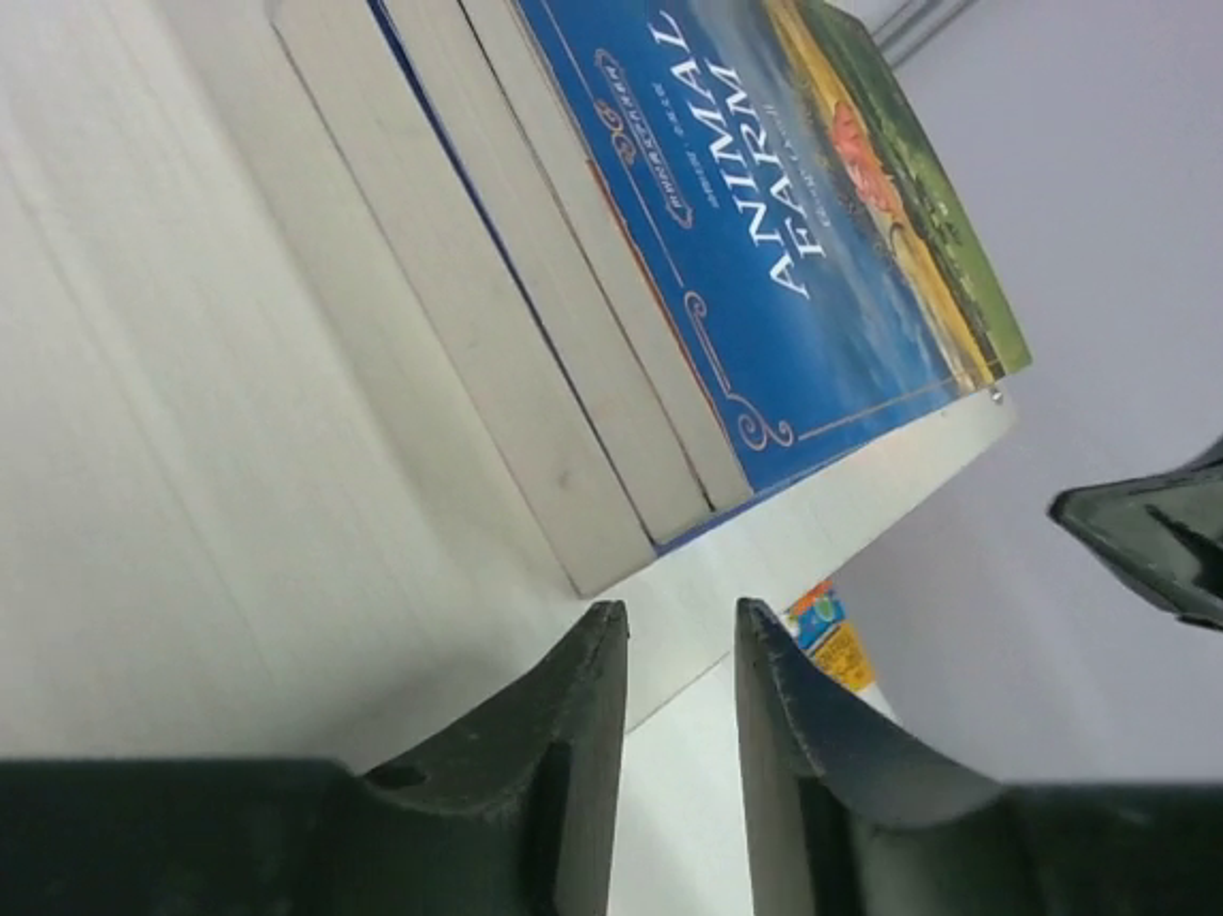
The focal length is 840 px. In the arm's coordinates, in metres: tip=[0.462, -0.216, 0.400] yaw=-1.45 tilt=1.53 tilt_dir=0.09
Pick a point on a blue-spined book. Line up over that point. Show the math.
Blue-spined book: pixel (786, 208)
Spot straight below the gripper: (578, 679)
Gap right in the image ≈ 0.010 m
Gap up in the image ≈ 0.106 m
Image right, in the arm's axes = (cos(yaw), sin(yaw)) = (cos(-1.45), sin(-1.45)) = (0.121, -0.993)
Image up, in the arm's axes = (-sin(yaw), cos(yaw)) = (0.993, 0.121)
Move = gap right × image right + gap up × image up = 0.010 × (0.121, -0.993) + 0.106 × (0.993, 0.121) = (0.106, 0.003) m
Goal = tip + move = (0.462, -0.216) + (0.106, 0.003) = (0.568, -0.213) m
Distance to move = √(0.106² + 0.003²) = 0.106 m
Lined up already (within 0.02 m)? 0.106 ≥ 0.02, so no
